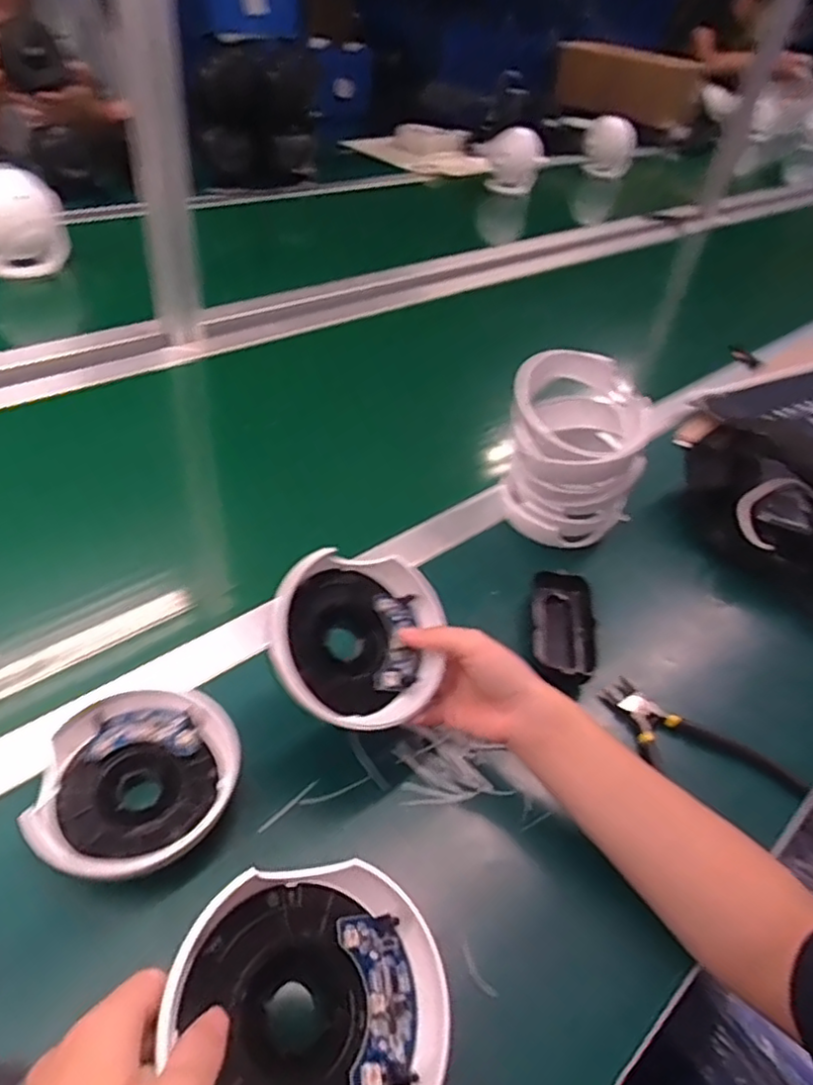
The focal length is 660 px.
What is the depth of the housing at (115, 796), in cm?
40.7
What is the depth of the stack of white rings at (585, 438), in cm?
63.5
